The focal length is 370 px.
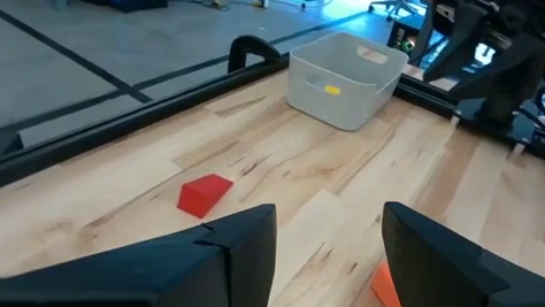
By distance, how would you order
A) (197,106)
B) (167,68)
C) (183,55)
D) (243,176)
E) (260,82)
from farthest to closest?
(183,55) → (167,68) → (260,82) → (197,106) → (243,176)

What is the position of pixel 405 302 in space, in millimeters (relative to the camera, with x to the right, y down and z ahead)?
(32, 36, 87)

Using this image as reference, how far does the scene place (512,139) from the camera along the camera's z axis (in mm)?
568

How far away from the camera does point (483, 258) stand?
68 millimetres

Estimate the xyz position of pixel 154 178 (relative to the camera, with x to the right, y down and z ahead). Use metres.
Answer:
(-0.126, 0.027, 0.409)

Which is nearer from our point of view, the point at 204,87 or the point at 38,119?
the point at 204,87

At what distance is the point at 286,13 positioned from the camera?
12.872ft

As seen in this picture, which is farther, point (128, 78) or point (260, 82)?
point (128, 78)

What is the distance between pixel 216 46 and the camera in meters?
2.954

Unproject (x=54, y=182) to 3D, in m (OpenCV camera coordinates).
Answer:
(-0.217, 0.029, 0.384)

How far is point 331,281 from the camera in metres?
0.332

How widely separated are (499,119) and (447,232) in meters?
0.611

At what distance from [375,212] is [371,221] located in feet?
0.056

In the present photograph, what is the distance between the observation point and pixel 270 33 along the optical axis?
10.991 ft

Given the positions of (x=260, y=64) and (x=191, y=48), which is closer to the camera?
(x=260, y=64)

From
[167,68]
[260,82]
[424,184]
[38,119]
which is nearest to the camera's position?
[424,184]

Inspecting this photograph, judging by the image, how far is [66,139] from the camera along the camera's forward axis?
0.414 m

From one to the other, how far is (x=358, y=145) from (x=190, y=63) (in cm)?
230.2

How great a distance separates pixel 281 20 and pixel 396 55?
3.297 metres

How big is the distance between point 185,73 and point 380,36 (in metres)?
2.032

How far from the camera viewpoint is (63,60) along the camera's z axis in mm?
2412

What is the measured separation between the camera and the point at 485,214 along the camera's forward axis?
0.436 meters

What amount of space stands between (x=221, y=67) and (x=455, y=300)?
268.8cm
